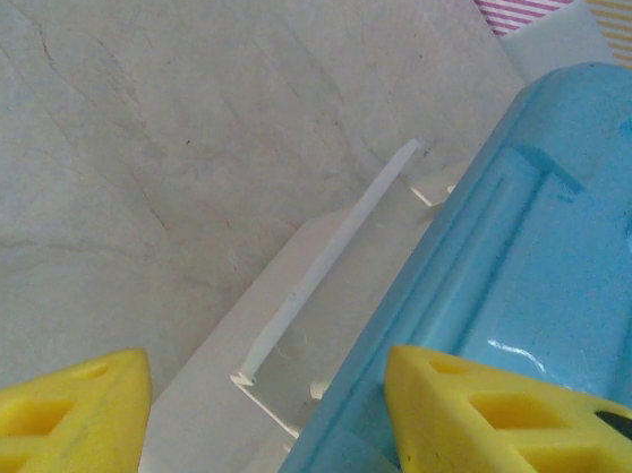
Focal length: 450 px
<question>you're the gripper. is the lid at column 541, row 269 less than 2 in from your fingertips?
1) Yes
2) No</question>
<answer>2</answer>
